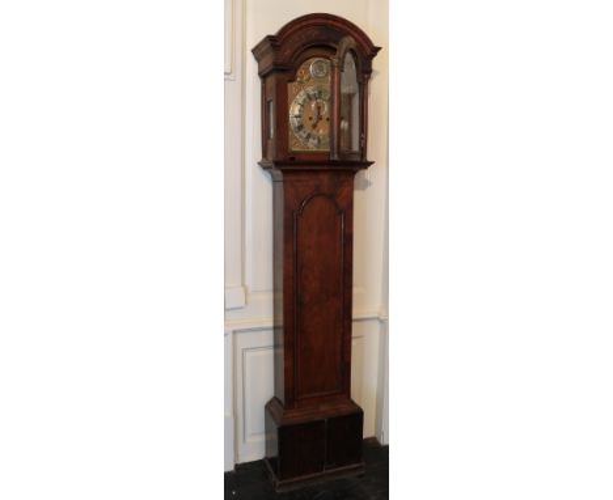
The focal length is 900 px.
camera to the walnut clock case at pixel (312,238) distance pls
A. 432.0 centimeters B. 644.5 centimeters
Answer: A. 432.0 centimeters
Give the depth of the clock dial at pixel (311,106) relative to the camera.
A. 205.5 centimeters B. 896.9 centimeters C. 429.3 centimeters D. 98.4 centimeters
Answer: C. 429.3 centimeters
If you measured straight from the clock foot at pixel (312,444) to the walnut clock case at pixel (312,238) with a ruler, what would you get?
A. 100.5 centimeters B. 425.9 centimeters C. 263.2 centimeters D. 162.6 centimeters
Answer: A. 100.5 centimeters
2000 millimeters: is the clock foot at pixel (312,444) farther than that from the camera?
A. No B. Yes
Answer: B. Yes
